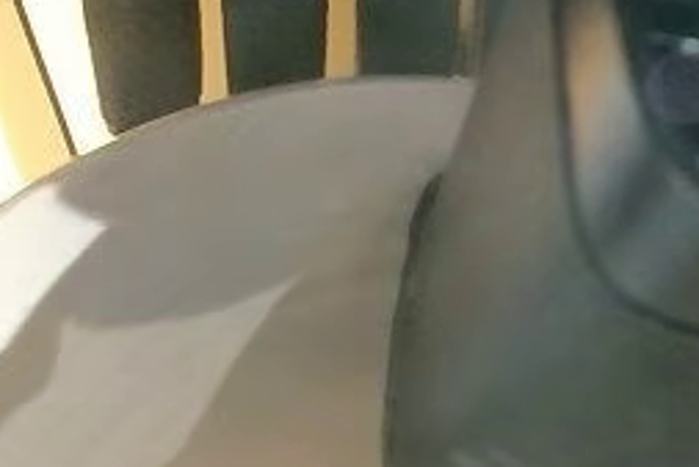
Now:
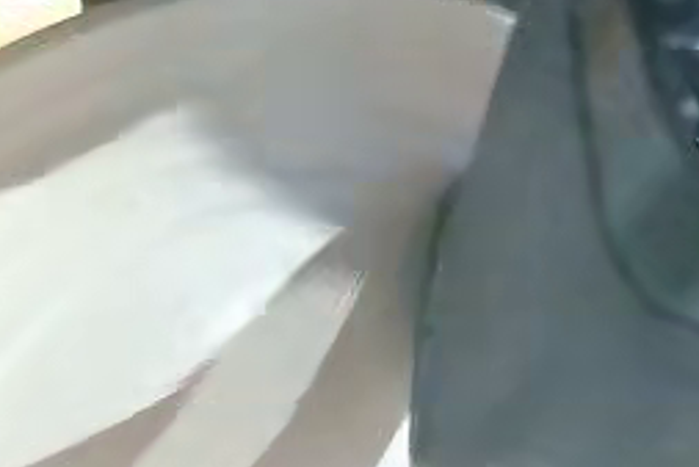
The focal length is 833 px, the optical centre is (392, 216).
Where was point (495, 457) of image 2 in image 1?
moved
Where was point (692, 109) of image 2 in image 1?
moved
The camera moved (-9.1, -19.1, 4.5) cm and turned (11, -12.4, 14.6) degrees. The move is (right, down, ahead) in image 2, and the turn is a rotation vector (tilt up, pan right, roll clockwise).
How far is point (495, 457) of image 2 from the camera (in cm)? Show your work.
In image 1: it moved, so can't triangulate
Depth ≈ 7.9 cm
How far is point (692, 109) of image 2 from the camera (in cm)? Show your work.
In image 1: it moved, so can't triangulate
Depth ≈ 5.4 cm
